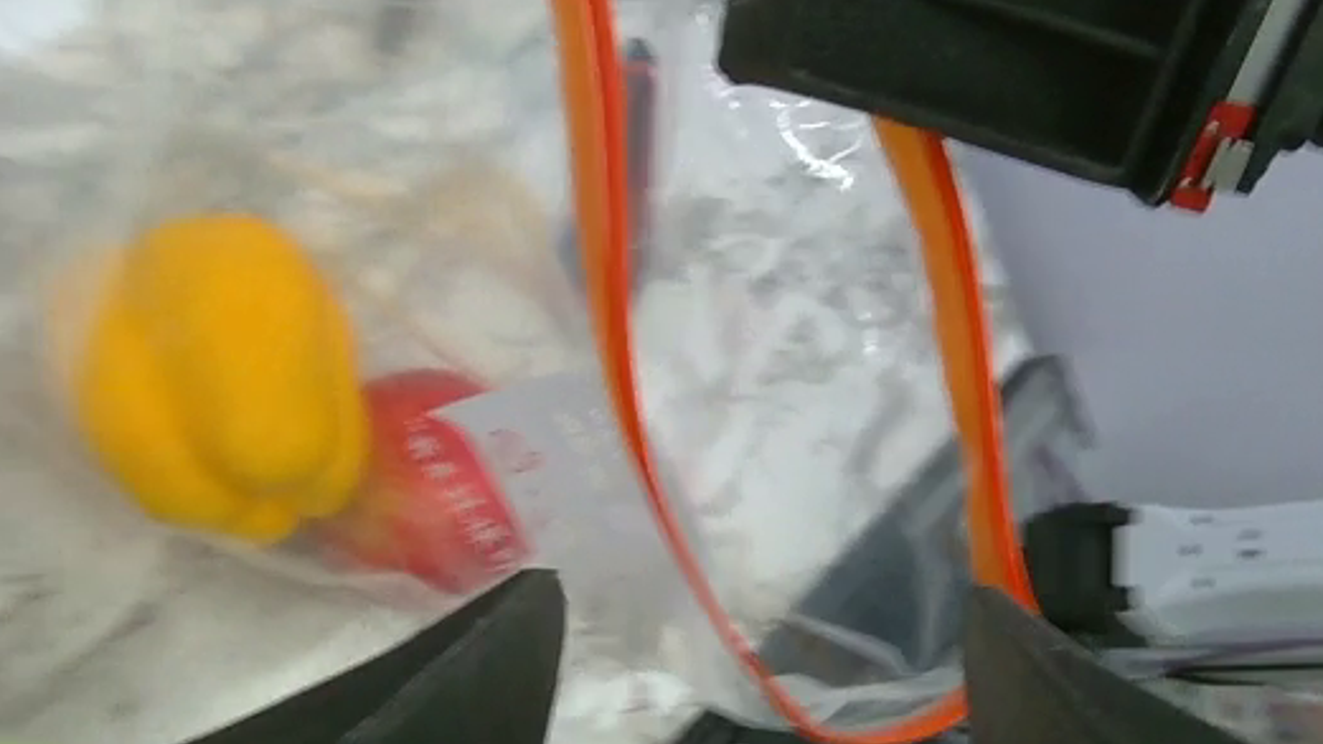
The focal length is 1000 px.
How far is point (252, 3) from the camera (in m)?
0.35
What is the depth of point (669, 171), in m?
0.51
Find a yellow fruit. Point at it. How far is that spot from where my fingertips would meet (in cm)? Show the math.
Where the fingertips would meet: at (753, 610), depth ≈ 14.9 cm
Yellow fruit: at (217, 377), depth ≈ 25.9 cm
Ahead = object depth − fingertip depth = 25.9 − 14.9 = 11.0 cm
Right of the fingertips ≈ -14.6 cm
Down from the fingertips ≈ -4.7 cm
Straight-line distance = √(ahead² + right² + down²) = √(11.0² + (-14.6)² + (-4.7)²) = 18.9 cm
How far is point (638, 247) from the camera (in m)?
0.48
